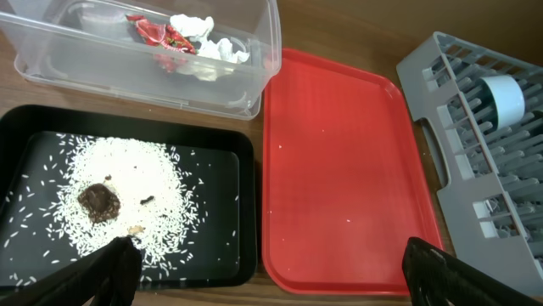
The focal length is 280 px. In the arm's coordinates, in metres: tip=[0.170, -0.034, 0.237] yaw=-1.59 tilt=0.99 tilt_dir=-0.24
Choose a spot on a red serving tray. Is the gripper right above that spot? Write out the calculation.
Red serving tray: at (348, 202)
Where the gripper would land: (197, 285)
Offset right in the picture: about 0.210 m
Offset up in the picture: about 0.119 m
Picture right, in the arm's axes = (cos(yaw), sin(yaw)) = (cos(-1.59), sin(-1.59)) = (-0.019, -1.000)
Picture up, in the arm's axes = (-sin(yaw), cos(yaw)) = (1.000, -0.019)
Move = offset right * picture right + offset up * picture up = 0.210 * (-0.019, -1.000) + 0.119 * (1.000, -0.019) = (0.115, -0.212) m
New position = tip + move = (0.170, -0.034) + (0.115, -0.212) = (0.285, -0.246) m
Length of the move = sqrt(0.115^2 + (-0.212)^2) = 0.241 m
Lined up (within 0.02 m)? 0.241 >= 0.02, so no
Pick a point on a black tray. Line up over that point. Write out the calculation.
Black tray: at (30, 123)
Where the gripper would land: (197, 285)
Offset right in the picture: about -0.204 m
Offset up in the picture: about 0.154 m
Picture right, in the arm's axes = (cos(yaw), sin(yaw)) = (cos(-1.59), sin(-1.59)) = (-0.019, -1.000)
Picture up, in the arm's axes = (-sin(yaw), cos(yaw)) = (1.000, -0.019)
Move = offset right * picture right + offset up * picture up = -0.204 * (-0.019, -1.000) + 0.154 * (1.000, -0.019) = (0.158, 0.201) m
New position = tip + move = (0.170, -0.034) + (0.158, 0.201) = (0.328, 0.167) m
Length of the move = sqrt(0.158^2 + 0.201^2) = 0.256 m
Lined up before the move (within 0.02 m)? 0.256 >= 0.02, so no
